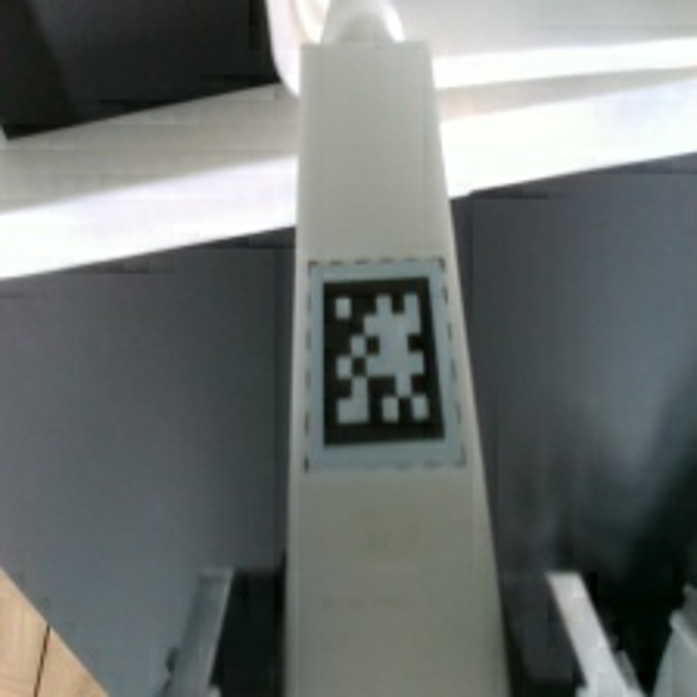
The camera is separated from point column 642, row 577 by 42 cm.
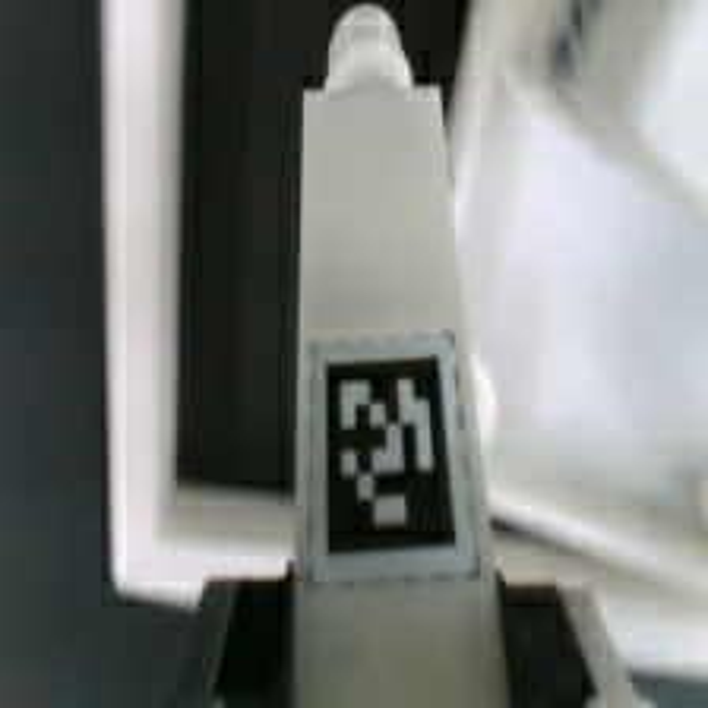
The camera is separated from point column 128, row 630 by 29 cm.
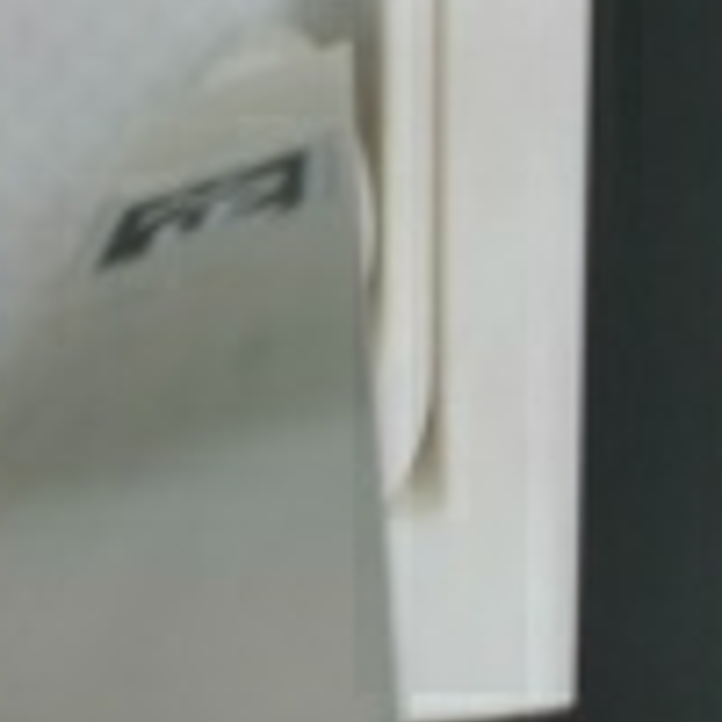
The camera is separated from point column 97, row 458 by 7 cm.
